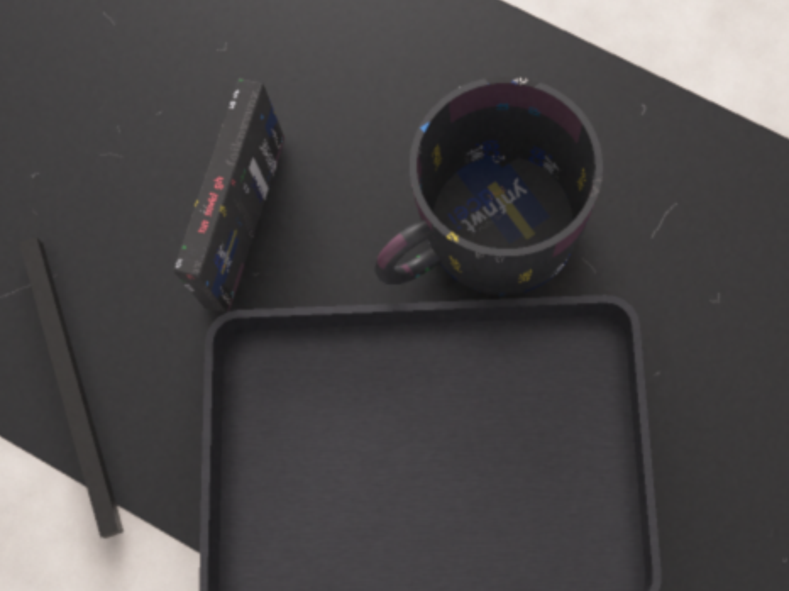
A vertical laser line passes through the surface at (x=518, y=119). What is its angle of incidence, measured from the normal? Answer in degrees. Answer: 86
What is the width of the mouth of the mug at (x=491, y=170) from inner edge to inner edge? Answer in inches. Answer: 3.5
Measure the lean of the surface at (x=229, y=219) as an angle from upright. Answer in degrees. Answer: 0
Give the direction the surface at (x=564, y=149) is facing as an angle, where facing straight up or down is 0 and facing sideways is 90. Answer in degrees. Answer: 86
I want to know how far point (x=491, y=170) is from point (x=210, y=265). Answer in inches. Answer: 6.8
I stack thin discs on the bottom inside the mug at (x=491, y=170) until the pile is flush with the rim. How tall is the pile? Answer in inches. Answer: 3.2
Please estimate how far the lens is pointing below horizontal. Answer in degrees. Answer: 73
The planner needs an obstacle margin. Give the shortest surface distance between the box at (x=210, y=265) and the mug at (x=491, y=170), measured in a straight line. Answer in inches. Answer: 3.2
